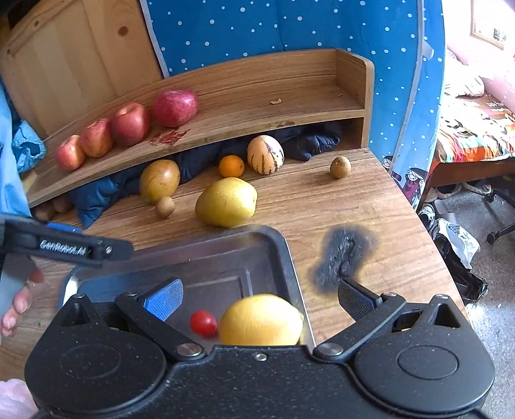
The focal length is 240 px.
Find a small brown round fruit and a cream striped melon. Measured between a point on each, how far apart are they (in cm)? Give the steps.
Small brown round fruit: pixel (165, 206), depth ≈ 29.6 cm
Cream striped melon: pixel (265, 155), depth ≈ 29.8 cm
Gap across the image ≈ 14.5 cm
Depth gap = 29.8 - 29.6 = 0.2 cm
Total distance = sqrt(gap across the image^2 + depth gap^2) = sqrt(14.5^2 + 0.2^2) = 14.5 cm
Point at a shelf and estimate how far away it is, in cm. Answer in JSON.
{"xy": [290, 106], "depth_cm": 31.3}
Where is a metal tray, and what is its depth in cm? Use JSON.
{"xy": [286, 255], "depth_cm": 22.9}
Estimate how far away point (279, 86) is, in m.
0.347
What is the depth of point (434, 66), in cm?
25.4
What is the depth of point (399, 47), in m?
0.254
